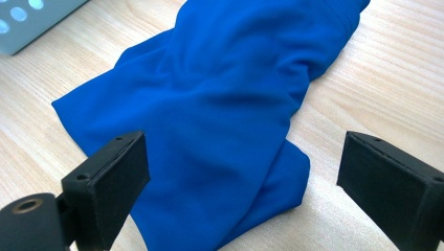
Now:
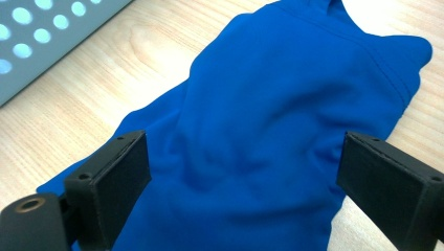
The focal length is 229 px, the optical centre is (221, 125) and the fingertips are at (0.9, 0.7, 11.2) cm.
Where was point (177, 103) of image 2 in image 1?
[166, 40]
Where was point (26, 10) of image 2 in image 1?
out of view
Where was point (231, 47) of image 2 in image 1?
out of view
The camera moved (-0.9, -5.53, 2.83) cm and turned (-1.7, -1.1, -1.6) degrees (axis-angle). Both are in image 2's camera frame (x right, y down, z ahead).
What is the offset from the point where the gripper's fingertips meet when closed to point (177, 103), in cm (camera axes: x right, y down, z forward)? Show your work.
In image 1: (166, 40)
Lens distortion: small
With the camera's turn undone = (166, 40) rotated by (1.7, 1.1, 1.6) degrees = (173, 31)
Parallax in y = 31 - 103 = -72 px
Pixels from centre = 31 - 125 = -94 px
Depth = (focal length × move down - pixels from centre × move ahead) / parallax = (229 × (-5.53) - (-94) × 2.83) / (-72) = (-1266.37 - (-266.02)) / (-72) = -1000.35 / (-72) = 13.9 cm
Right of the camera = (x - centre x) × depth / focal length = (177 - 221) × 13.9 / 229 = -2.7 cm
Down from the camera = (y - centre y) × depth / focal length = (103 - 125) × 13.9 / 229 = -1.3 cm
Offset = (right, down, depth) - fingertips = (-2.7, -1.3, 13.9) - (0.9, 0.7, 11.2) = (-3.6, -2.0, 2.7) cm
Between the fingers? no
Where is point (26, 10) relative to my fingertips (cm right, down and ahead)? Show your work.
In image 1: out of view, so can't triangulate
Depth ≈ 13.3 cm
Right of the camera = (x - centre x) × depth / focal length = (26 - 221) × 13.3 / 229 = -11.3 cm
Down from the camera = (y - centre y) × depth / focal length = (10 - 125) × 13.3 / 229 = -6.7 cm
Offset = (right, down, depth) - fingertips = (-11.3, -6.7, 13.3) - (0.9, 0.7, 11.2) = (-12.2, -7.4, 2.1) cm
Between the fingers? no
